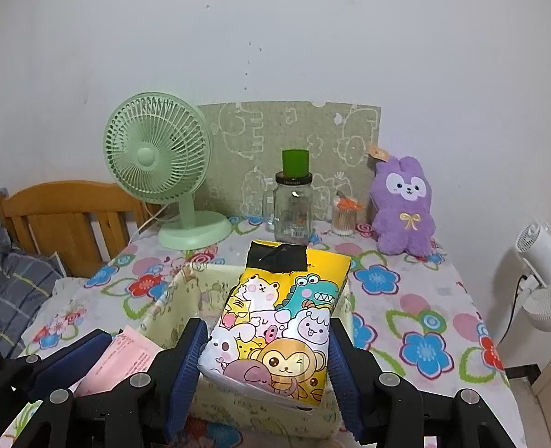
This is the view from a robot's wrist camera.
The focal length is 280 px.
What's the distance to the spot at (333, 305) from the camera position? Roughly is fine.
110mm
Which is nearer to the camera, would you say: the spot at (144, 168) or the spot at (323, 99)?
The spot at (144, 168)
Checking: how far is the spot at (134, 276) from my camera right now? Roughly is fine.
471mm
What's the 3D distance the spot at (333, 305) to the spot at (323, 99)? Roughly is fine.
562mm
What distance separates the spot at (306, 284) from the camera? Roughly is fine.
118mm
